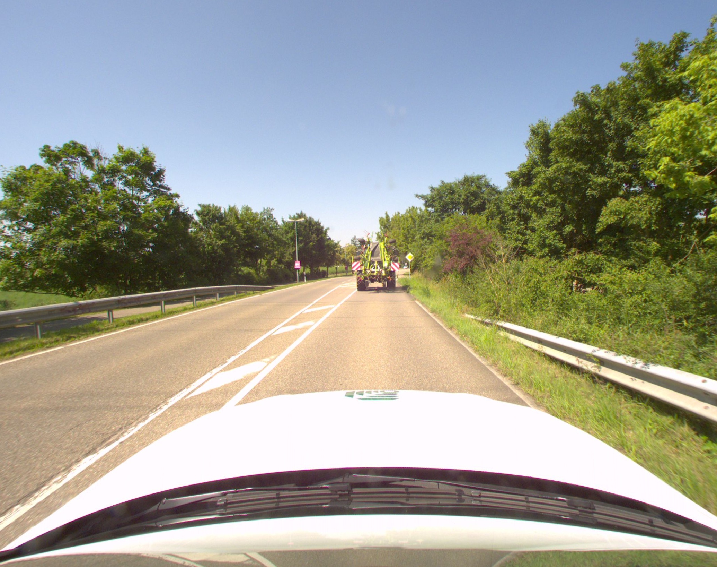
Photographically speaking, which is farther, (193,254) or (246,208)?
(246,208)

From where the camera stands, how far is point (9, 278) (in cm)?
1556

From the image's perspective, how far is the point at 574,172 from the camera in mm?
10006

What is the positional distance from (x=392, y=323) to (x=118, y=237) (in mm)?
19518

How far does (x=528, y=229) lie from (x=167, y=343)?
48.2 ft

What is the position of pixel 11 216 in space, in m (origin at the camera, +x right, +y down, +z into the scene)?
(-16.22, -3.13, 16.05)

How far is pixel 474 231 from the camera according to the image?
1703 cm

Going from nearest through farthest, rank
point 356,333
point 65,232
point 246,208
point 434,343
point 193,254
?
point 434,343
point 356,333
point 65,232
point 193,254
point 246,208

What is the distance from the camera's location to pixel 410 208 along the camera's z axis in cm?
6334

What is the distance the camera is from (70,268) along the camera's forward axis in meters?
16.1

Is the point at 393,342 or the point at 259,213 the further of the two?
the point at 259,213

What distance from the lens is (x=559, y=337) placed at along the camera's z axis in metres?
4.44

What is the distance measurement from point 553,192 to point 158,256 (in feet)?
70.0

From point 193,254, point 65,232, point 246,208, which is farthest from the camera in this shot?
point 246,208

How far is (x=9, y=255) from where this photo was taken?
51.4 ft

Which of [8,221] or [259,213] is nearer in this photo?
[8,221]

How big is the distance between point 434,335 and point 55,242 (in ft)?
59.6

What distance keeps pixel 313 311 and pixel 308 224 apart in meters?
45.8

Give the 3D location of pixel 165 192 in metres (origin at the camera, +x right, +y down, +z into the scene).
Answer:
(-12.33, -5.74, 21.54)

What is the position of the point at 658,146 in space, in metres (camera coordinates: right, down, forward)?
(3.33, -1.50, 3.55)

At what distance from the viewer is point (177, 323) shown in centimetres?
961

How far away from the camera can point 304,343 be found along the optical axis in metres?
6.79

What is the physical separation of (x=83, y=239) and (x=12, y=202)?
15.5 feet
